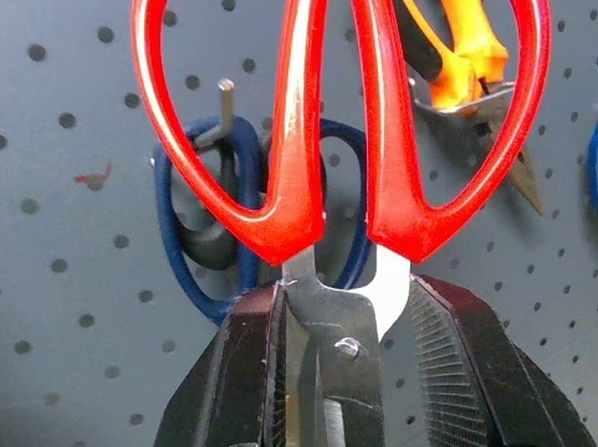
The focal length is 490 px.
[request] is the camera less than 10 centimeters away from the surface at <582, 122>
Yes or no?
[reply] no
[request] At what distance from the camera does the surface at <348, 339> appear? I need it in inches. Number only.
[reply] 3.8
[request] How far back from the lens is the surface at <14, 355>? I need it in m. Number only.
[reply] 0.183
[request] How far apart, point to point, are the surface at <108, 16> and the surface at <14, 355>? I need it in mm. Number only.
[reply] 132
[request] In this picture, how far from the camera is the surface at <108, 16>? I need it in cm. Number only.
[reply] 18.1
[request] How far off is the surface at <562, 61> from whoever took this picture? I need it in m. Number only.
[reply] 0.255
